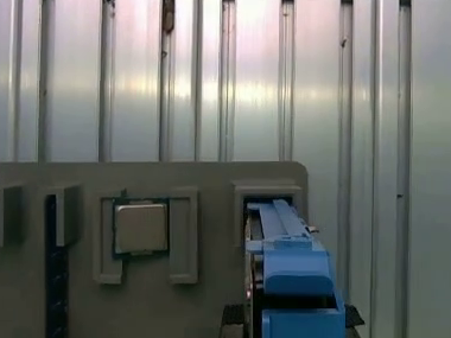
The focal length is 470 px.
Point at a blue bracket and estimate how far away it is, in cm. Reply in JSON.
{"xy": [303, 332], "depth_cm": 11.8}
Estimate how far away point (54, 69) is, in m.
0.312
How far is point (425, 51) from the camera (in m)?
0.319
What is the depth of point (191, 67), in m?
0.315
